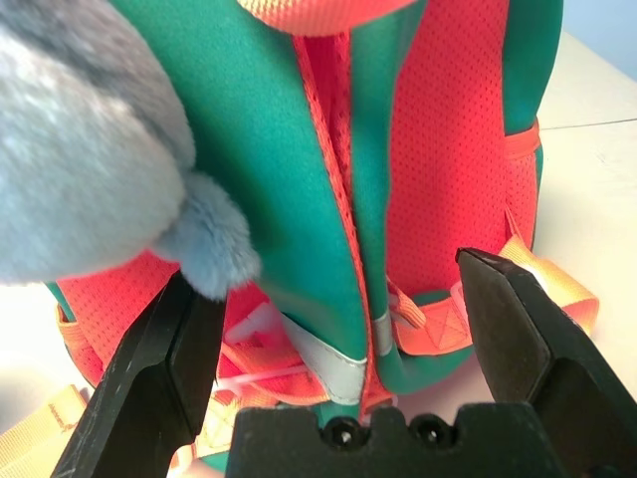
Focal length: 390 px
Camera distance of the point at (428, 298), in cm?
It's 20.3 centimetres away.
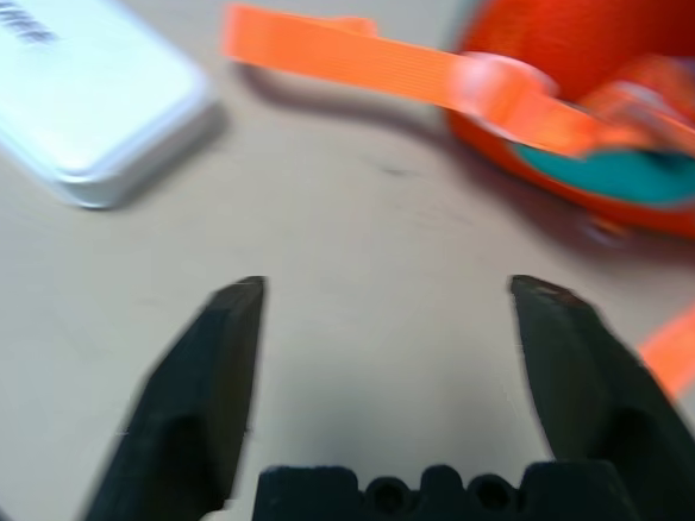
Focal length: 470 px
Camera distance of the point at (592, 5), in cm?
It's 20.3 centimetres away.
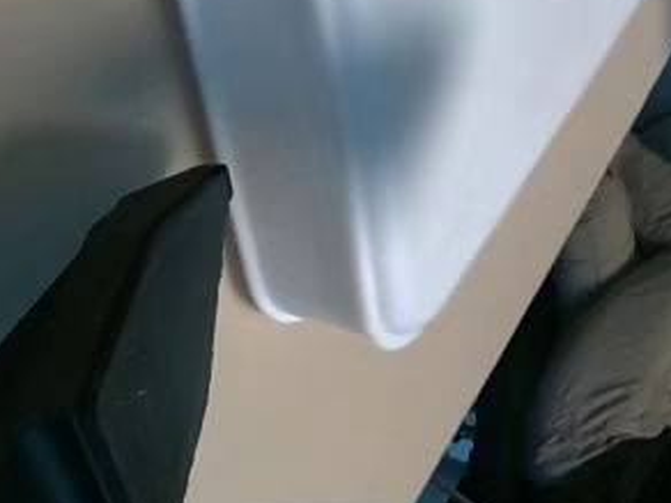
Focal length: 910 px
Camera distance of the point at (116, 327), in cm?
It's 8.8 centimetres away.
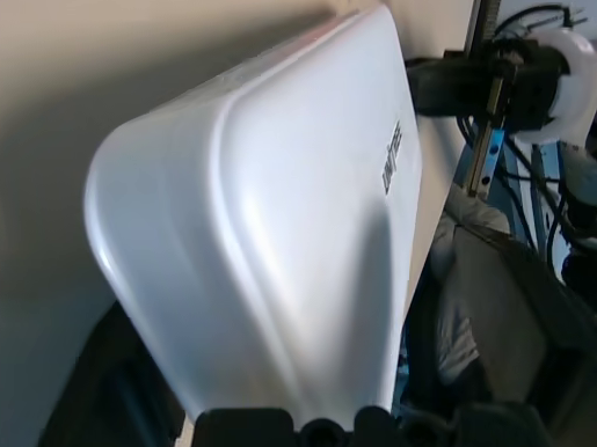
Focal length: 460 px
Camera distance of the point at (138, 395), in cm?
It's 8.1 centimetres away.
